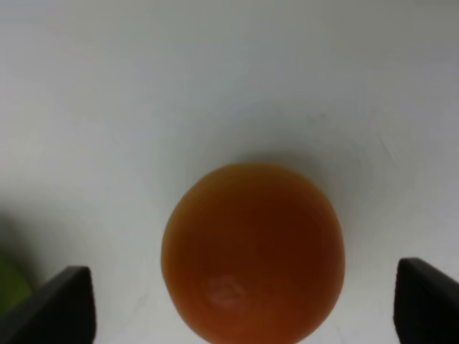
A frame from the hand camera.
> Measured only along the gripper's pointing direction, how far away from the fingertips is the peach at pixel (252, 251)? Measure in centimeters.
2.1 cm
